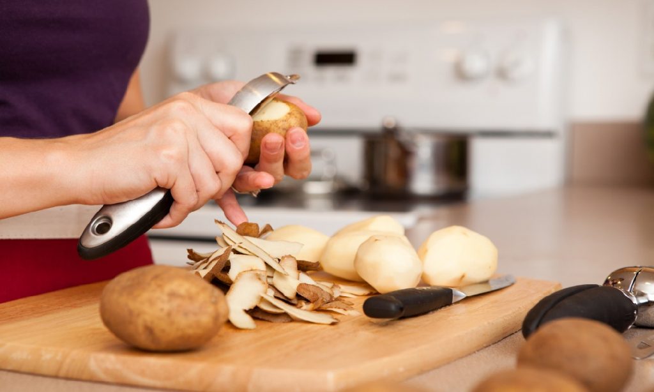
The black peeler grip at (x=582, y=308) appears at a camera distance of 0.822 m.
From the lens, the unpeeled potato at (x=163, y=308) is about 0.777 m away.
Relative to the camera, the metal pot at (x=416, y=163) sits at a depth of 2.287 m.
